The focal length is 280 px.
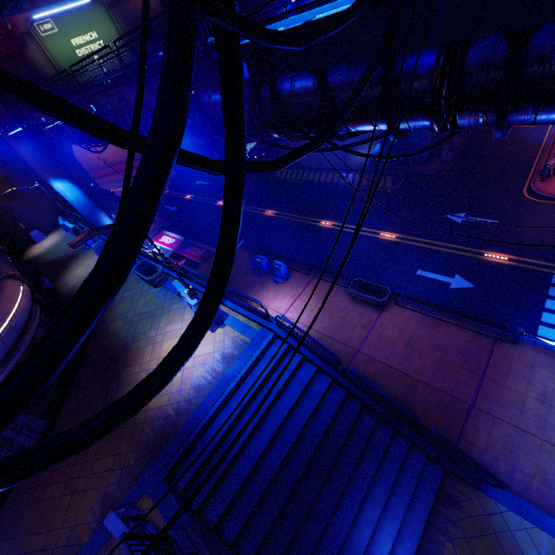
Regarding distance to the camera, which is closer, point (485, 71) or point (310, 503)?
point (485, 71)

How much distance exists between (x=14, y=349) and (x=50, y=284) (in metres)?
10.1

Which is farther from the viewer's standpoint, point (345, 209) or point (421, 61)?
point (345, 209)

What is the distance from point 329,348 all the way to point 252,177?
2447cm

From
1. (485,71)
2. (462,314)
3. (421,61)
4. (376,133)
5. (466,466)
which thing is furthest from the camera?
(376,133)

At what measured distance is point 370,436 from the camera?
10.4 m

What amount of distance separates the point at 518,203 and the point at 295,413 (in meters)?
19.3

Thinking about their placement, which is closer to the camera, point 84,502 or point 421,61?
point 421,61

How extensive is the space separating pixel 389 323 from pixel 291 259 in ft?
24.3

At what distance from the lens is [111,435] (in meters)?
10.3

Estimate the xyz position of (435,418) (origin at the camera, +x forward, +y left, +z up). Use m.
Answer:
(11.27, -6.43, -5.72)

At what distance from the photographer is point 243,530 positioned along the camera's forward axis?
28.5 ft

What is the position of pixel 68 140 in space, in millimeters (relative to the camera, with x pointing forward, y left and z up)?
(21766, 16358, 10713)

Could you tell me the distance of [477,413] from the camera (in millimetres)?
10984

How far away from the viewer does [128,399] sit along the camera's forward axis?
7.83 ft

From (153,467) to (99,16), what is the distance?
126 feet

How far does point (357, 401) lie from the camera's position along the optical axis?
1064 cm

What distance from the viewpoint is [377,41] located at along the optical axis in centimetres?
498

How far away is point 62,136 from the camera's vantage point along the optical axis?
20938 millimetres

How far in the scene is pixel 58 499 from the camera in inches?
365

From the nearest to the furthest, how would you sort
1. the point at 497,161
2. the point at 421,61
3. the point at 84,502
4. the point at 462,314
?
the point at 421,61
the point at 84,502
the point at 462,314
the point at 497,161

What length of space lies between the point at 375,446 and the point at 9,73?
12331 millimetres

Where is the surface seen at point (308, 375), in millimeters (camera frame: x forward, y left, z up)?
(10742, -1192, -3810)
